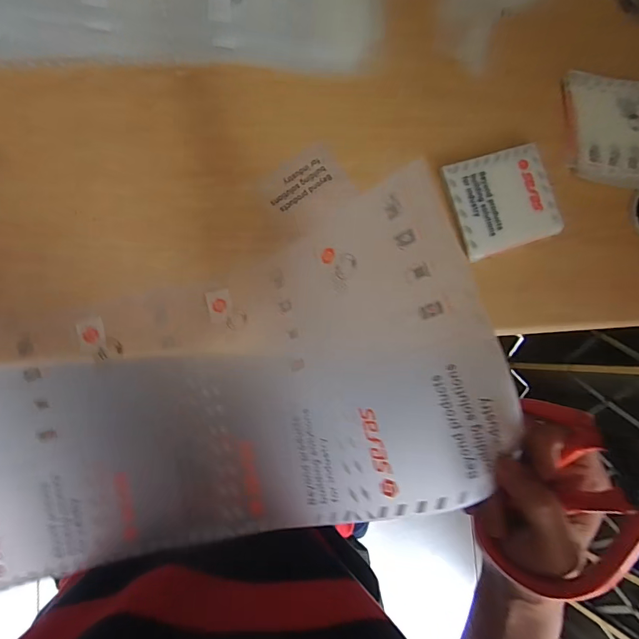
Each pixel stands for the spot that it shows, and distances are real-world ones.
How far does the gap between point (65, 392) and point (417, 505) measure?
0.923 feet

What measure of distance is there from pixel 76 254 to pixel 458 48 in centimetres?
44.3

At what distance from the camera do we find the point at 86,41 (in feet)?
1.046

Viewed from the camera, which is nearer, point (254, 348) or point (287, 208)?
point (254, 348)

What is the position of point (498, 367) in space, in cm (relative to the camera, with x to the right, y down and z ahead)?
(9.8, 2.8, 23.0)

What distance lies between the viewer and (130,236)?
32.0cm

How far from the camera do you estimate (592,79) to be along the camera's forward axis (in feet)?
1.499

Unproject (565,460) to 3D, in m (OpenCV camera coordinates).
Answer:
(0.135, 0.080, 0.232)

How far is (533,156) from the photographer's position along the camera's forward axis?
1.411 feet

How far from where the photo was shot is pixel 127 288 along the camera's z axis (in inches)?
12.40

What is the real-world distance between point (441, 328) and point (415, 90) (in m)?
0.295

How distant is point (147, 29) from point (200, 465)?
0.390 m

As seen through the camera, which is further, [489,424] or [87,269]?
[87,269]

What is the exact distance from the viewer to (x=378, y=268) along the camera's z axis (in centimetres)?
26.9

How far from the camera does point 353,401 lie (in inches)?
10.56

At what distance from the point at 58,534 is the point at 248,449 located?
0.170 metres

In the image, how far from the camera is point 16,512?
28.3 cm

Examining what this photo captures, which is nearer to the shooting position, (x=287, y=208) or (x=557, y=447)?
(x=557, y=447)

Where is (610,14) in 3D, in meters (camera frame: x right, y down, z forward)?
(0.332, -0.354, 0.491)

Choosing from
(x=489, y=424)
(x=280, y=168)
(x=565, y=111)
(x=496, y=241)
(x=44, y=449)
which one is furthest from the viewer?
(x=565, y=111)

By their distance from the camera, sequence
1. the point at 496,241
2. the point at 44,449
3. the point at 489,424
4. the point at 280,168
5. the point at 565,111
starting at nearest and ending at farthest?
the point at 489,424, the point at 44,449, the point at 280,168, the point at 496,241, the point at 565,111

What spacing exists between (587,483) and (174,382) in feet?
0.961

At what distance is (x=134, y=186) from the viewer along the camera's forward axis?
32.5 centimetres
